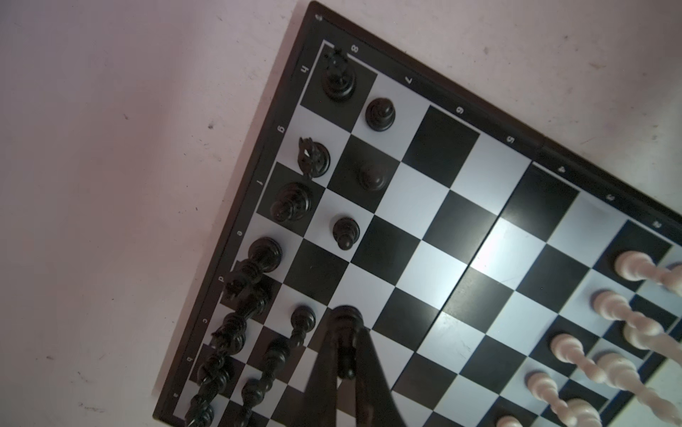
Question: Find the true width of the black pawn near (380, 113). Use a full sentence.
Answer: The black pawn near (380, 113) measures 1.6 centimeters across.

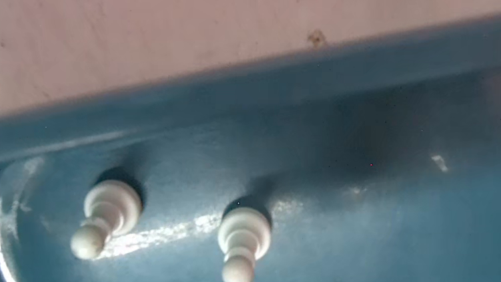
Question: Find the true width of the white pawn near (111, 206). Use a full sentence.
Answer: The white pawn near (111, 206) measures 1.3 centimeters across.

